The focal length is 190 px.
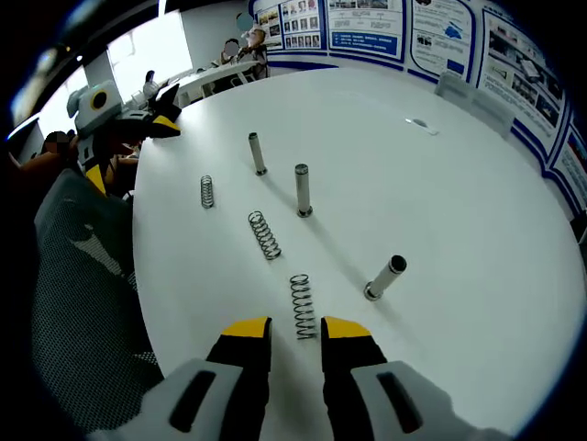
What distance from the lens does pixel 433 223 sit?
7.15 inches

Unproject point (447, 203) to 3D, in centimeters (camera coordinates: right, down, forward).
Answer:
(19.7, -3.2, 19.7)

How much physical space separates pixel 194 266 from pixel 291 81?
719mm

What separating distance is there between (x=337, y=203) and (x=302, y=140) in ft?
0.478

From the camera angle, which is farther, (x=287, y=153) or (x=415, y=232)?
(x=287, y=153)

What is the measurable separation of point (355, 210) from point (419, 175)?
0.128 m

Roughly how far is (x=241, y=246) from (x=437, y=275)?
0.644 ft

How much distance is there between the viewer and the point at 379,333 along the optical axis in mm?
128

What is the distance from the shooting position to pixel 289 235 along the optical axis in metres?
0.188

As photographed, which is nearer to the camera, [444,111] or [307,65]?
[444,111]

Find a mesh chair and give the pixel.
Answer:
(72, 277)

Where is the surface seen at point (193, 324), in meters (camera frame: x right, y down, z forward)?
(-0.092, 0.087, 0.140)

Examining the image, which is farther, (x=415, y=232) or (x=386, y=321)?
(x=415, y=232)

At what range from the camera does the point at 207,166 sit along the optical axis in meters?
0.272

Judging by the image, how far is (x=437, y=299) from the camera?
0.134 meters

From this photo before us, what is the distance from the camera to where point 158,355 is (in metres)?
0.119

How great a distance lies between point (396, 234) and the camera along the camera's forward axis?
17.8cm

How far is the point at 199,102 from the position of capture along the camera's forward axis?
0.560m
